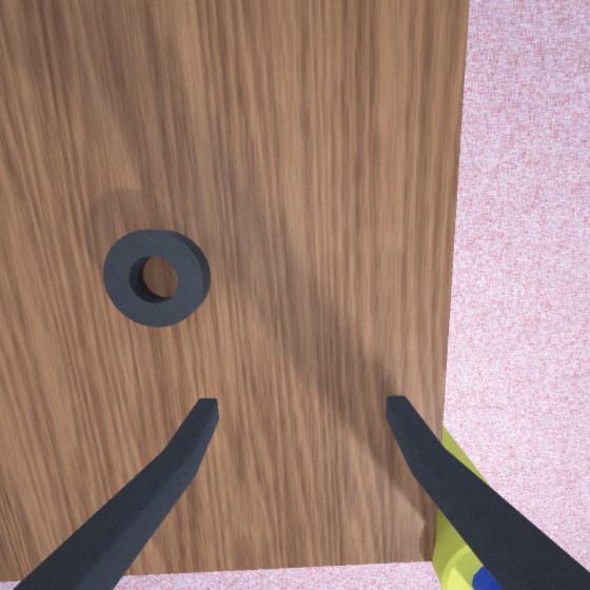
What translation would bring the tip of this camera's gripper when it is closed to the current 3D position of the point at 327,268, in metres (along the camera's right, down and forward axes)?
(0.021, -0.064, 0.099)

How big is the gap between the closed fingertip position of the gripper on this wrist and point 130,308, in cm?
14.6

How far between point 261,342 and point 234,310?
33 mm

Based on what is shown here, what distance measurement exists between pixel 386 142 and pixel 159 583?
6.853ft

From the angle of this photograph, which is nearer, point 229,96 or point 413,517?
point 229,96

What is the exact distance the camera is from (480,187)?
107.8 cm

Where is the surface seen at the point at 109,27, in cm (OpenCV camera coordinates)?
(-11.4, -16.4, 18.4)

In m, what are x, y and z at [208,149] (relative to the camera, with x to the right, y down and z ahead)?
(-0.058, -0.097, 0.199)

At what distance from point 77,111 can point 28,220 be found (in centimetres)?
8.2

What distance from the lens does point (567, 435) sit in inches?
51.19

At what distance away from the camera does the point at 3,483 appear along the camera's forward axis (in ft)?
0.83

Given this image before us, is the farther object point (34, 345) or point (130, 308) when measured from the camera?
point (34, 345)

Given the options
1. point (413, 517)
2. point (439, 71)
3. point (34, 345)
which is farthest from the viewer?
point (413, 517)

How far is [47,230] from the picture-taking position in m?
0.21

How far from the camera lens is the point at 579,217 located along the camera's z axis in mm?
1104

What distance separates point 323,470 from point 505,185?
48.39 inches

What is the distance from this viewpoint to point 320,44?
0.19 m

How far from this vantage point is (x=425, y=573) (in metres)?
1.46

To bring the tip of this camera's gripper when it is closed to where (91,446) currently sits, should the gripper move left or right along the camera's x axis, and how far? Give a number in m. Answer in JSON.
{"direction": "left", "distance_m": 0.170}

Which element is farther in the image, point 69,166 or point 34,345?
point 34,345

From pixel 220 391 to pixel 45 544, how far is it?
0.727 feet

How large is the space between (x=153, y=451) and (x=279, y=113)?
0.28 m

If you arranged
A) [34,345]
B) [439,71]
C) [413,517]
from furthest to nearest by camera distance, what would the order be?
[413,517]
[34,345]
[439,71]

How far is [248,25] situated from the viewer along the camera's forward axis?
18.4 centimetres

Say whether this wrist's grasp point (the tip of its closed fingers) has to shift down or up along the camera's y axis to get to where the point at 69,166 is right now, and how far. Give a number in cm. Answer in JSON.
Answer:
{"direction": "up", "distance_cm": 13.1}

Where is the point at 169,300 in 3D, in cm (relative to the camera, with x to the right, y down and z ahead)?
(-8.5, 0.4, 20.1)

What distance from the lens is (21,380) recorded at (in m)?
0.23
